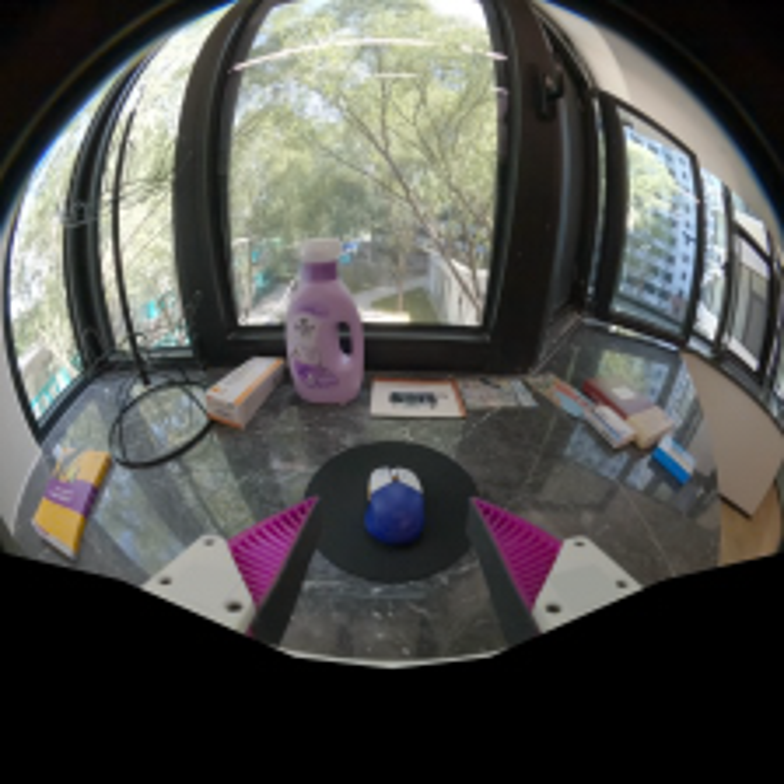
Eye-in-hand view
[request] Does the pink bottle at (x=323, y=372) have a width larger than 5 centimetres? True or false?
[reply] true
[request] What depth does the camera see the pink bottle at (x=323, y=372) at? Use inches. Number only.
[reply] 19.2
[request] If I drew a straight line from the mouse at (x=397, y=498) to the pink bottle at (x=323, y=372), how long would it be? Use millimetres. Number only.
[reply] 257
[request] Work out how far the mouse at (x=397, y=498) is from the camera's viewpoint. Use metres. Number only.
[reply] 0.306
